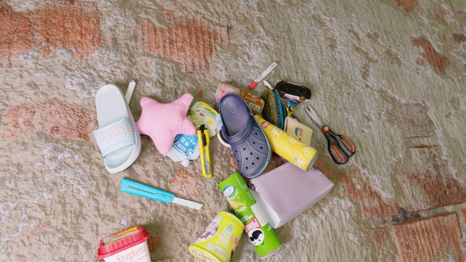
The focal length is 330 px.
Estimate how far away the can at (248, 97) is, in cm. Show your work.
Edges: (216, 90), (263, 106)
Actual span parallel to the image plane ~ 15.2 cm
Apparent span = sqrt((263 - 216)**2 + (106 - 90)**2) = 50 px
Distance from the camera = focal length * actual span / apparent span = 330 * 15.2 / 50 = 100.3 cm
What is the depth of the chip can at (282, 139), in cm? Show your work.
Edges: (254, 116), (318, 153)
Actual span parallel to the image plane ~ 21.4 cm
Apparent span = sqrt((318 - 254)**2 + (153 - 116)**2) = 74 px
Distance from the camera = focal length * actual span / apparent span = 330 * 21.4 / 74 = 95.4 cm
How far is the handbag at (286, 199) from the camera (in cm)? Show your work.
Edges: (262, 211), (324, 174)
Actual span parallel to the image plane ~ 20.4 cm
Apparent span = sqrt((324 - 262)**2 + (211 - 174)**2) = 72 px
Distance from the camera = focal length * actual span / apparent span = 330 * 20.4 / 72 = 93.5 cm
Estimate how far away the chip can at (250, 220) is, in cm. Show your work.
Edges: (228, 176), (273, 253)
Actual span parallel to the image plane ~ 24.3 cm
Apparent span = sqrt((273 - 228)**2 + (253 - 176)**2) = 89 px
Distance from the camera = focal length * actual span / apparent span = 330 * 24.3 / 89 = 90.1 cm
